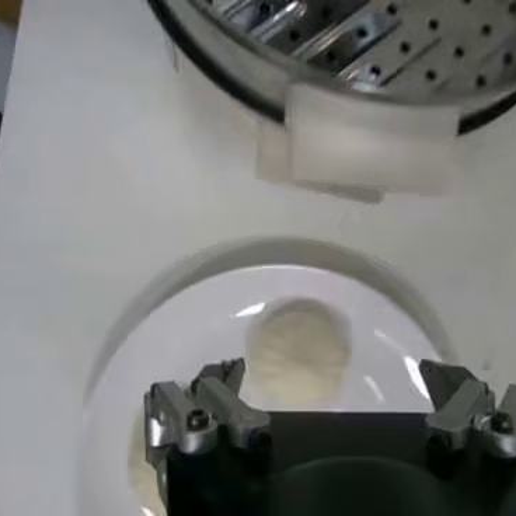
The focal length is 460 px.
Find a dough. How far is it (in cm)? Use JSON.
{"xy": [299, 347], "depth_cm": 39.4}
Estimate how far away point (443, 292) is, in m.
0.420
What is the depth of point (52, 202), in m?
0.381
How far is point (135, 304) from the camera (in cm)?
38.3
